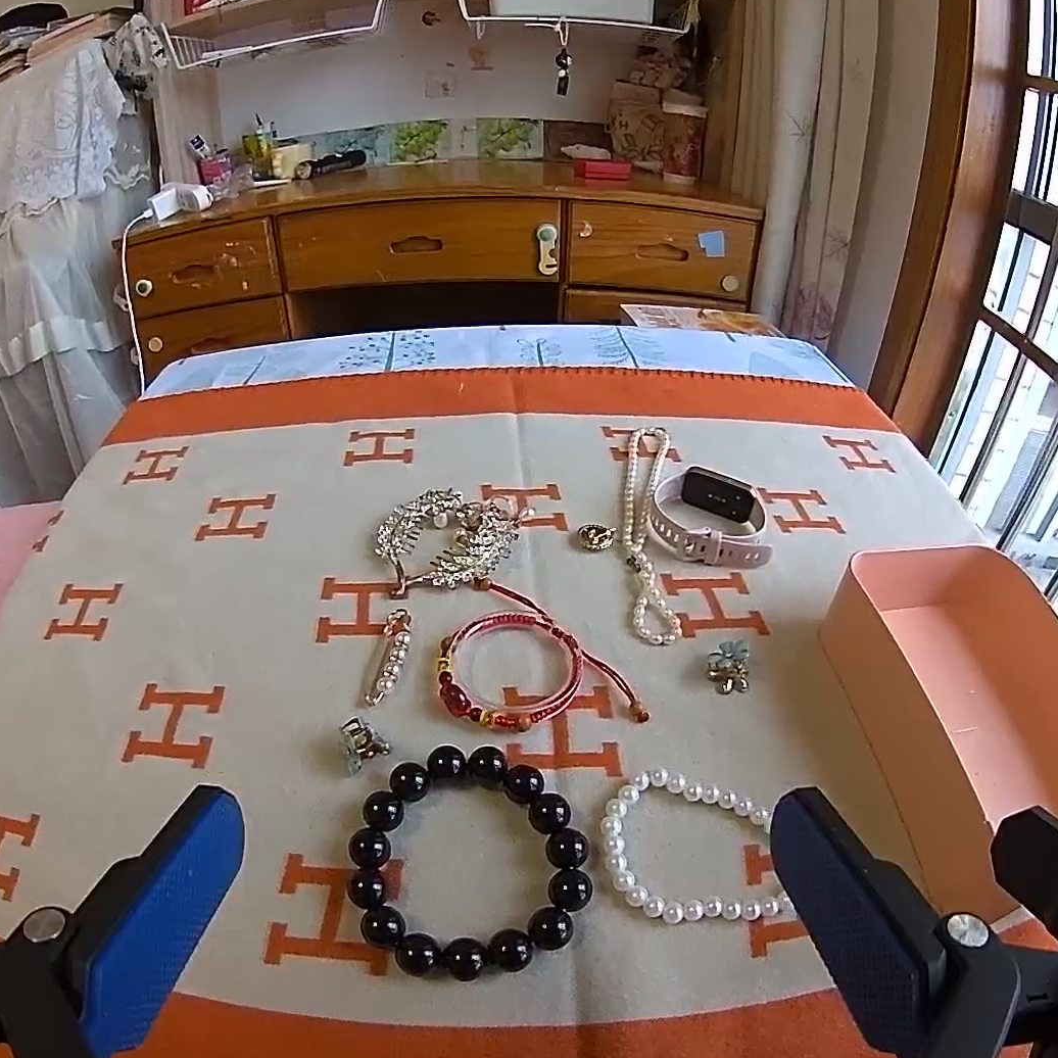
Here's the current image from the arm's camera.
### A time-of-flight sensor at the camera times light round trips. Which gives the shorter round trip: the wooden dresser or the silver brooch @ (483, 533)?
the silver brooch

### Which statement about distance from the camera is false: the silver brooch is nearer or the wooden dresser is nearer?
the wooden dresser is nearer

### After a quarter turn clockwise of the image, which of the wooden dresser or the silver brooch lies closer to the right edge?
the wooden dresser

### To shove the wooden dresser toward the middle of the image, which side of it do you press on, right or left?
left

